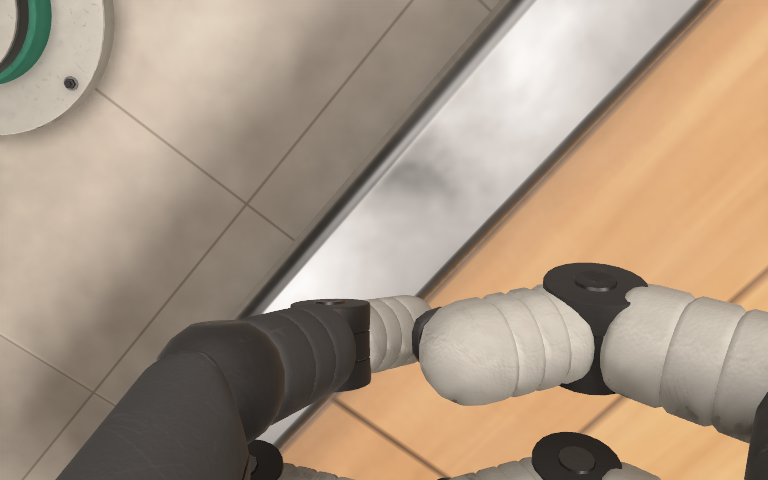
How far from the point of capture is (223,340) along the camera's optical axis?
3.11 inches

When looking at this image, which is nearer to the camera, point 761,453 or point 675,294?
point 761,453

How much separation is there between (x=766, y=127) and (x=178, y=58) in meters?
1.038

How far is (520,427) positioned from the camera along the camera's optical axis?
334 mm

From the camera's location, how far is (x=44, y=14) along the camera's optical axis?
99.1cm

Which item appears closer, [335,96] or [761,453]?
[761,453]

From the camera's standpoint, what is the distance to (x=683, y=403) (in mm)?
79

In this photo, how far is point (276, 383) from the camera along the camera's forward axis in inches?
3.21

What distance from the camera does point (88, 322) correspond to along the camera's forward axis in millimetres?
1270

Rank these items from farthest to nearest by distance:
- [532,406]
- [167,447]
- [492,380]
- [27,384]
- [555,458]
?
[27,384], [532,406], [555,458], [492,380], [167,447]

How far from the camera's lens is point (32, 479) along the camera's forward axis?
55.47 inches

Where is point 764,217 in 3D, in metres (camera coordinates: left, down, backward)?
(-0.196, -0.012, -0.294)

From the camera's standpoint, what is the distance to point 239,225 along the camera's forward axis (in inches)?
47.45

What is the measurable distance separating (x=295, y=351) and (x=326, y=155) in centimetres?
109.4

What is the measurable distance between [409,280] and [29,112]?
3.557 ft

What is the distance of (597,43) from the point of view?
229 mm

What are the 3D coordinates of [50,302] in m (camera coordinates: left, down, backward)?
(0.731, 0.137, -1.250)

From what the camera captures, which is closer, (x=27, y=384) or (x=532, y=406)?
(x=532, y=406)

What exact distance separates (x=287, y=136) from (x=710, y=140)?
949 millimetres

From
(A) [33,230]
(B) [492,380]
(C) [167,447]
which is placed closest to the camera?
(C) [167,447]

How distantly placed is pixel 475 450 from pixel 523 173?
0.588 feet

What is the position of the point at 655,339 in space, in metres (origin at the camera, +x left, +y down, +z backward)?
(-0.038, 0.014, -0.080)

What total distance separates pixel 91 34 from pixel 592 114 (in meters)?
1.048
